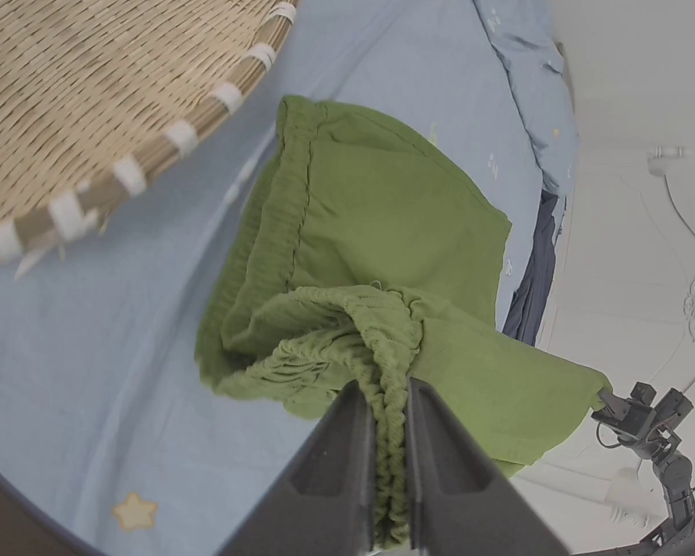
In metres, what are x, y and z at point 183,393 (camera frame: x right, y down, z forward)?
(-0.106, 0.077, 0.182)

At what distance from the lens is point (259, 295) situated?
0.586ft

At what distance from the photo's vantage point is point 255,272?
0.583ft

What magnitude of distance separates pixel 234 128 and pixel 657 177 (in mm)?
1494

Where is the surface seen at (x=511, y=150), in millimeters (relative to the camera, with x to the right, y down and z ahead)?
(329, -251, 507)

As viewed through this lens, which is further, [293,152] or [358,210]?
[358,210]

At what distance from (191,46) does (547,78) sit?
2.501 feet

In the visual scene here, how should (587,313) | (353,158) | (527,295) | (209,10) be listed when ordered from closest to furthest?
1. (209,10)
2. (353,158)
3. (527,295)
4. (587,313)

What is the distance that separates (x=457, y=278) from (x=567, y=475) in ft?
3.042

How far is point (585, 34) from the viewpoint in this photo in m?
0.859

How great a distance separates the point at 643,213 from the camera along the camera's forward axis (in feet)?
2.606

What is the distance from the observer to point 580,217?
0.980 m

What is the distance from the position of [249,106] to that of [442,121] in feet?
0.831

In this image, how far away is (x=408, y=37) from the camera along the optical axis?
0.840 ft

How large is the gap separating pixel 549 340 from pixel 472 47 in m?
0.982

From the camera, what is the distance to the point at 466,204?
0.361 m

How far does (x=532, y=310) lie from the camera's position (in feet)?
2.537

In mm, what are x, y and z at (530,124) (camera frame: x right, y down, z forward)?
(430, -354, 560)

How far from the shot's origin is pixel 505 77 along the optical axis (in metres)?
0.458

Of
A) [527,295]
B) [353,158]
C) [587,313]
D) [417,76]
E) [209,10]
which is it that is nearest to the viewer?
[209,10]

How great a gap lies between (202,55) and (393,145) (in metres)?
0.174

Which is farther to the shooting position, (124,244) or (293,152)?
(293,152)

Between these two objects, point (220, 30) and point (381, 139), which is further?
point (381, 139)
